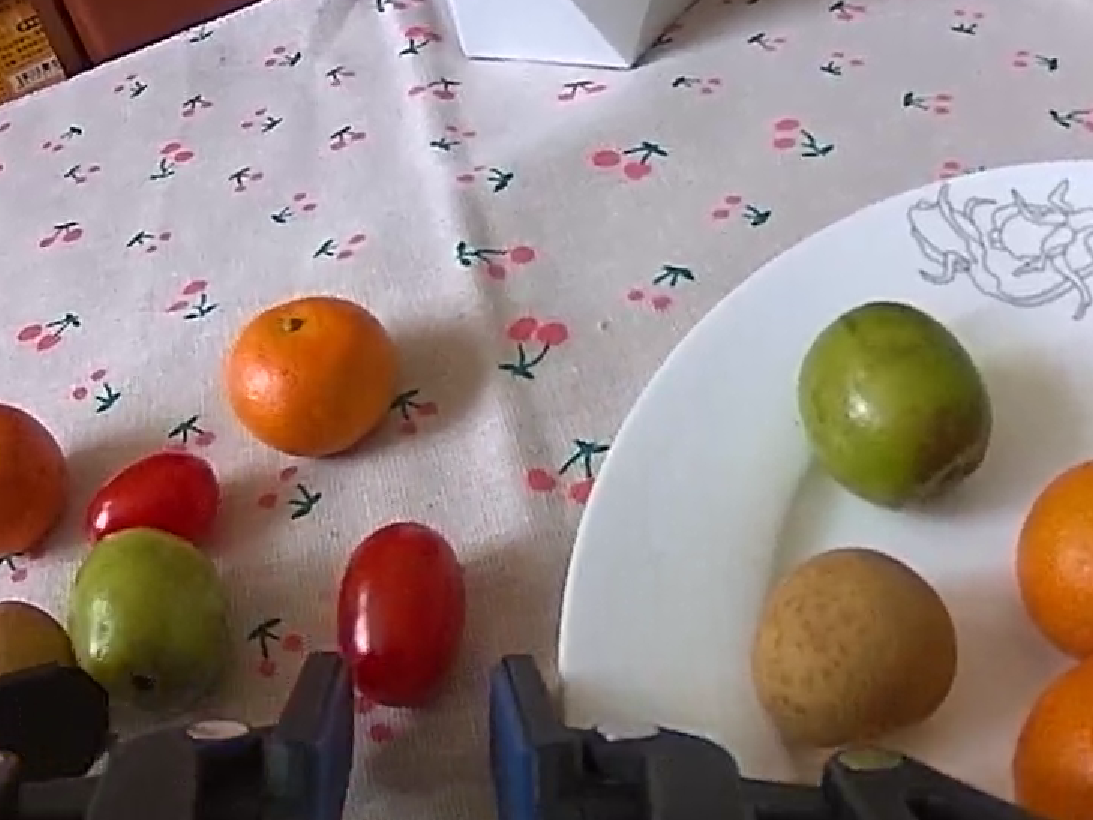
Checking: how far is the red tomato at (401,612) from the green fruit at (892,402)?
3.2 inches
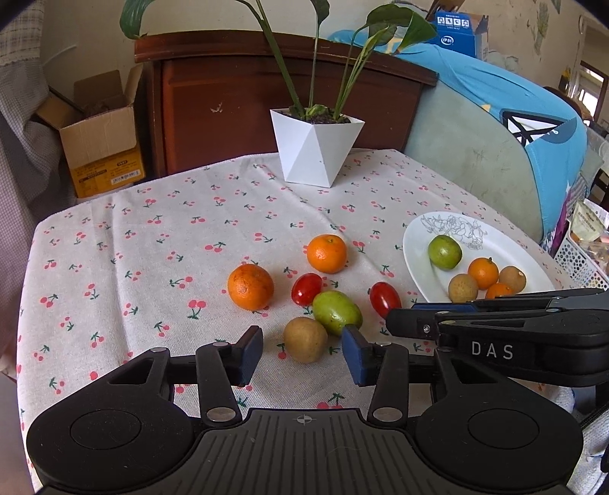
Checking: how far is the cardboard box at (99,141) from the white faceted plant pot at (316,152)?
12.9 inches
